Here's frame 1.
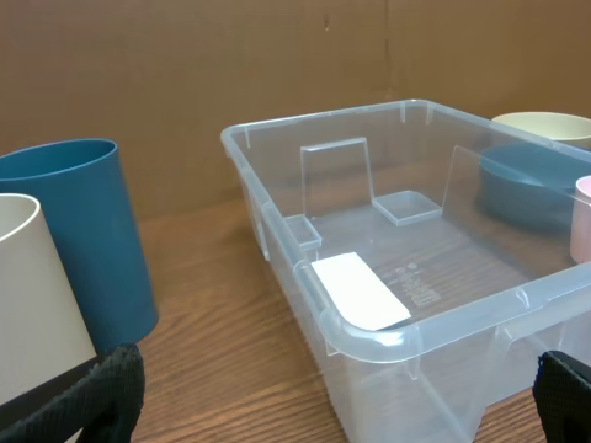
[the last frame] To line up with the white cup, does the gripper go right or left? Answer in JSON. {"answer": "left"}
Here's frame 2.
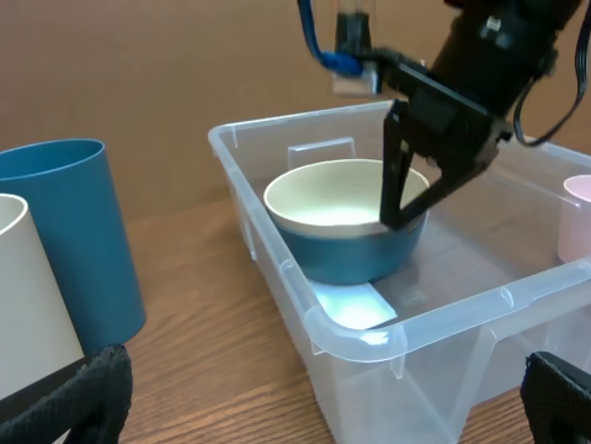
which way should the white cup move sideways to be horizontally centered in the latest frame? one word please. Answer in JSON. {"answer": "right"}
